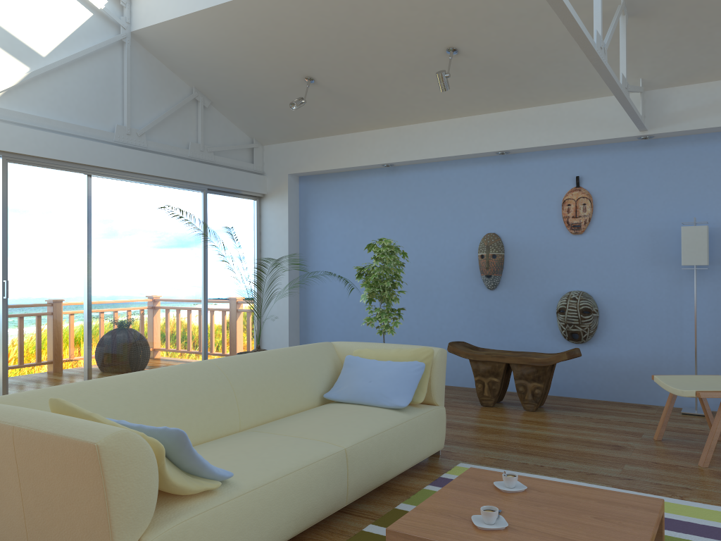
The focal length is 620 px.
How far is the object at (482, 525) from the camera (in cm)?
219.9
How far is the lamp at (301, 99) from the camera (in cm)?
566.5
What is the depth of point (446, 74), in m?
4.897
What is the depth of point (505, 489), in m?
2.560
